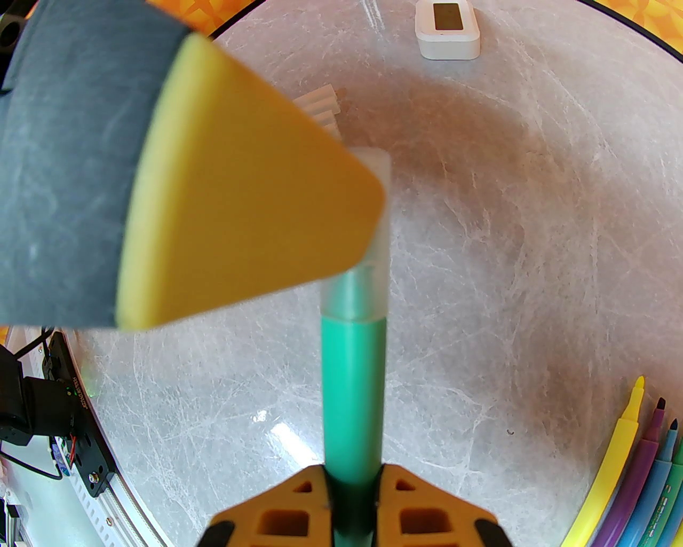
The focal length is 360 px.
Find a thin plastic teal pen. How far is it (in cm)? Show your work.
Position in the image: (354, 303)
Opposite edges: (322, 377), (384, 379)
Span in the image = √((384 - 322)² + (379 - 377)²) = 62 px
Physical span ≈ 1.3 cm
Depth = focal length · physical span / span in the image = 360 · 1.3 / 62 = 7.5 cm
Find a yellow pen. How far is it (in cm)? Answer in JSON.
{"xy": [608, 475], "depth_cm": 13.3}
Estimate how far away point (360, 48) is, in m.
0.284
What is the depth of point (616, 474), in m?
0.129
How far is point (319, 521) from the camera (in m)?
0.062
